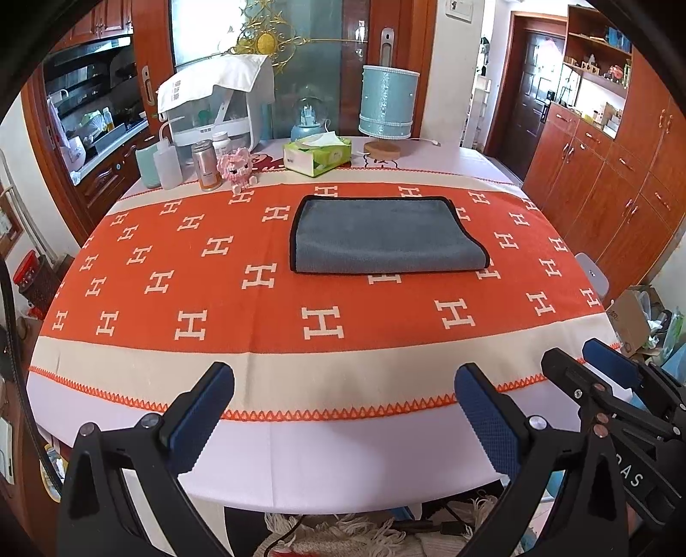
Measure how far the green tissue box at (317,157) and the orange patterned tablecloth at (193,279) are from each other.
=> 350 mm.
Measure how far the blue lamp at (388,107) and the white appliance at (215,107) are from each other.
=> 464 mm.
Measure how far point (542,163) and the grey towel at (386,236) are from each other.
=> 2159 mm.
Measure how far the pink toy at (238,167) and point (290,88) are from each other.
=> 409 mm.
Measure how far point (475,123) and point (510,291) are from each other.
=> 3037 mm.
